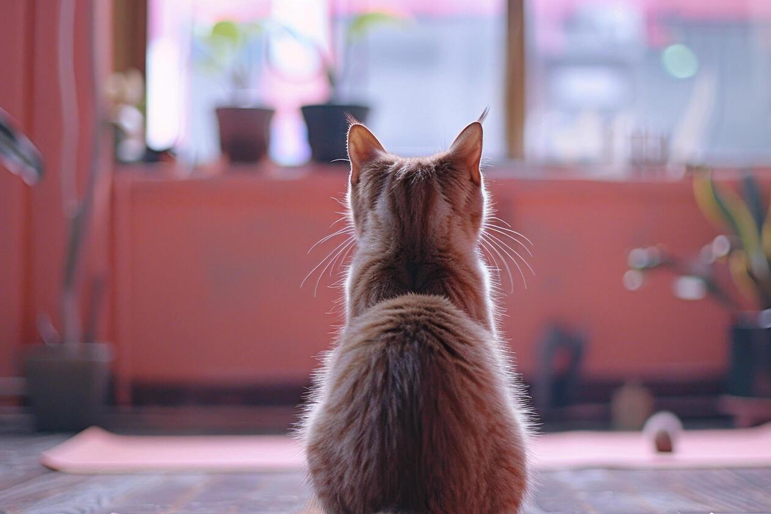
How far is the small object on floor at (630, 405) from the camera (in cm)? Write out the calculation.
Opposite edges: (632, 380), (632, 430)
Actual size ≈ 16.9 cm
Size in pixels = 430 - 380 = 50 px
Focal length ≈ 870 px
Distance = focal length · actual size / size in pixels = 870 · 16.9 / 50 = 294.1 cm
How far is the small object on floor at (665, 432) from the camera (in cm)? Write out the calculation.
Opposite edges: (662, 411), (662, 453)
Actual size ≈ 11.4 cm
Size in pixels = 453 - 411 = 42 px
Distance = focal length · actual size / size in pixels = 870 · 11.4 / 42 = 236.1 cm
